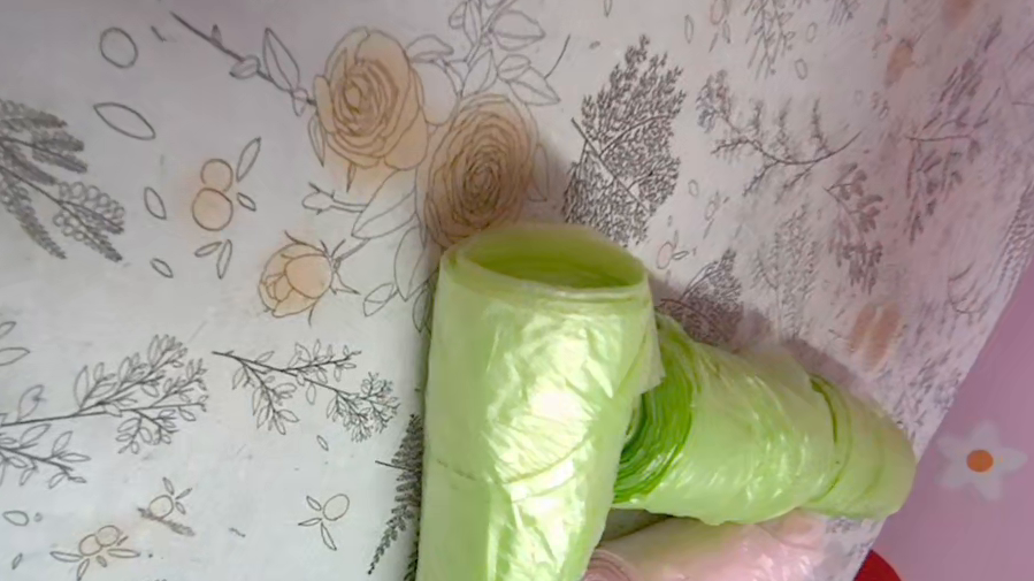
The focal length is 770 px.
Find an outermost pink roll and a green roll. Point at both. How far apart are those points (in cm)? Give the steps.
Outermost pink roll: at (682, 579), depth ≈ 30.2 cm
Green roll: at (544, 310), depth ≈ 17.3 cm
Gap across the image ≈ 11.3 cm
Depth gap = 30.2 - 17.3 = 12.9 cm
Straight-line distance = √(gap across the image² + depth gap²) = √(11.3² + 12.9²) = 17.1 cm
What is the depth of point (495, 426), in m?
0.19
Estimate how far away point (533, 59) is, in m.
0.19
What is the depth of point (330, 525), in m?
0.21
